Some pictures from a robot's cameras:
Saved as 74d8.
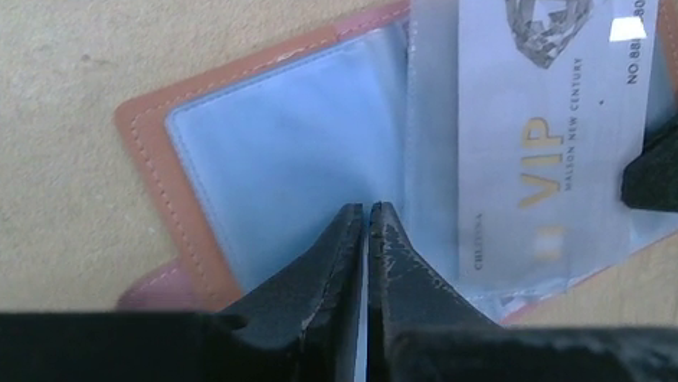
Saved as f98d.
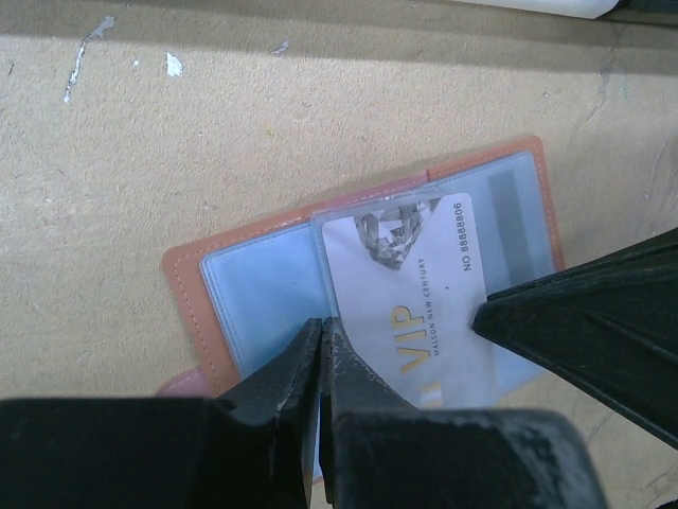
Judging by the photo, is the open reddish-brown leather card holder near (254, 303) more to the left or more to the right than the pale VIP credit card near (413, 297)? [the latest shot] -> left
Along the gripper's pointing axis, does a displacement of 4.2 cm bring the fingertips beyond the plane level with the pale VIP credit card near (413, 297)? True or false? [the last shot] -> true
